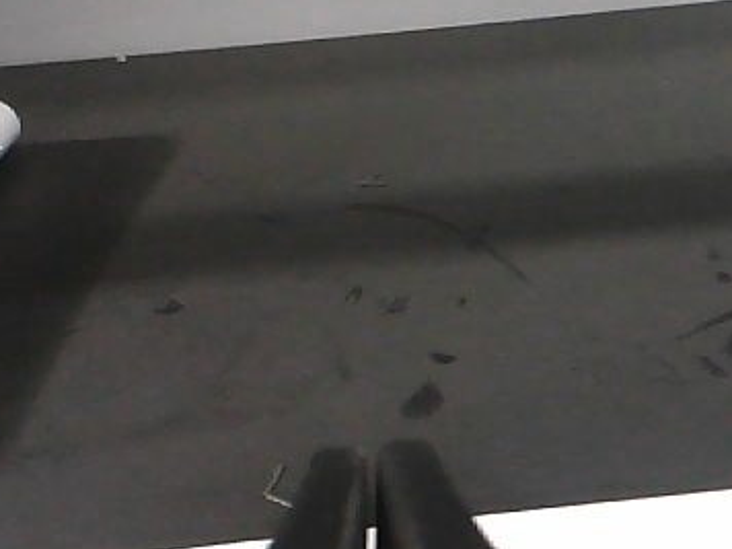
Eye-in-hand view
measured depth of the point at (29, 293):
568 mm
farther from lens, the point at (216, 426) or the point at (515, 255):
the point at (515, 255)
which nearer the point at (646, 56) or the point at (615, 352):
the point at (615, 352)
estimated 3D distance, the point at (611, 539) to the point at (29, 293):
359 mm
